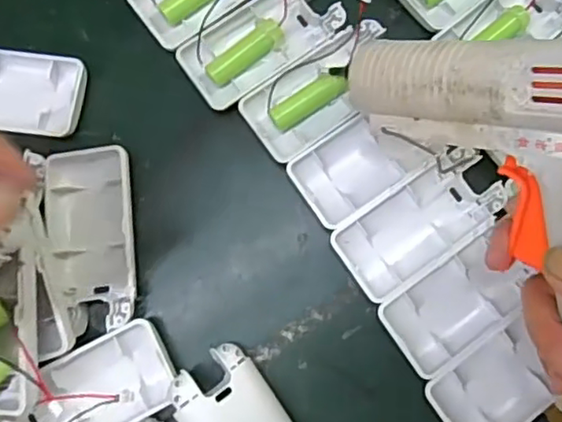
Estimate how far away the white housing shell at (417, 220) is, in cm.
33.7
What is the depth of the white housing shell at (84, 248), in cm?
32.8
